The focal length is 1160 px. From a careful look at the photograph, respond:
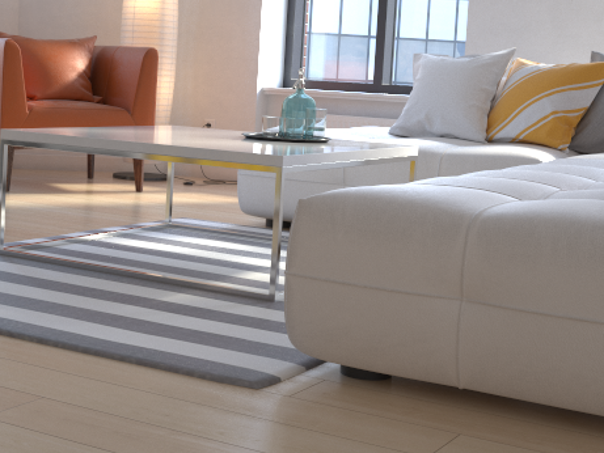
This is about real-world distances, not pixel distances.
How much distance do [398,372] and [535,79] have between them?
2944 millimetres

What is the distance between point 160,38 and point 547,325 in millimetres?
4827

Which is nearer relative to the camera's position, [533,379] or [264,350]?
[533,379]

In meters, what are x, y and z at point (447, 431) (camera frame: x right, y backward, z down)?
(0.28, -2.36, 0.40)

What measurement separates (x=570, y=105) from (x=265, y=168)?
2.14m

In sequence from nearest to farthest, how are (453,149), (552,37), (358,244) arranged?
1. (358,244)
2. (453,149)
3. (552,37)

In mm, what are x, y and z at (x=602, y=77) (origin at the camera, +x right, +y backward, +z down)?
(1291, -5169, -648)

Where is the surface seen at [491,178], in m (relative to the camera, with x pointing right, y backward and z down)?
(0.50, -3.16, -0.13)

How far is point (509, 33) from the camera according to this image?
21.1 ft

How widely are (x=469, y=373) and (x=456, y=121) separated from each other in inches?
116

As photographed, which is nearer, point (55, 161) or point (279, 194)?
point (279, 194)

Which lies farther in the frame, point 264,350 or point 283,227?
point 283,227

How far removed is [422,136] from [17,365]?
3215mm

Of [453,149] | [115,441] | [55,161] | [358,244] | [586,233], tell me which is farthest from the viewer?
[55,161]

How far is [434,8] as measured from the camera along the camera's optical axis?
23.3 ft

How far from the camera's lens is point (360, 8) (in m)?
7.31

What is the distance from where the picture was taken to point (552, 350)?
240 cm

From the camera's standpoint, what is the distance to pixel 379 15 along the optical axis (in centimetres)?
713

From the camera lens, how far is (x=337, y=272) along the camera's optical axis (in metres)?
2.59

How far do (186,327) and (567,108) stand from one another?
266 cm

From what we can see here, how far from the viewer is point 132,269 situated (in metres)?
3.84

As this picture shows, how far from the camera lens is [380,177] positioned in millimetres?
4856

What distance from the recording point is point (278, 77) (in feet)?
24.3
